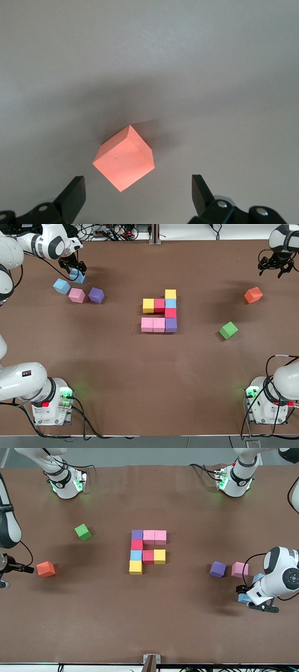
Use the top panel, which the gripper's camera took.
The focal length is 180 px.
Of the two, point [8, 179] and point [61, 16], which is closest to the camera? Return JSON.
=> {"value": "point [61, 16]"}
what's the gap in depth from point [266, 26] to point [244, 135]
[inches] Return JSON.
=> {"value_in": 1.8}
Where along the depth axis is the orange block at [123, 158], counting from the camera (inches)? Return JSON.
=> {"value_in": 9.8}
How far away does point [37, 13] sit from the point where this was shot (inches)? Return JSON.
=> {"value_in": 9.6}
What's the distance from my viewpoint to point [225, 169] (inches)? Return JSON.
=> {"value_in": 13.0}
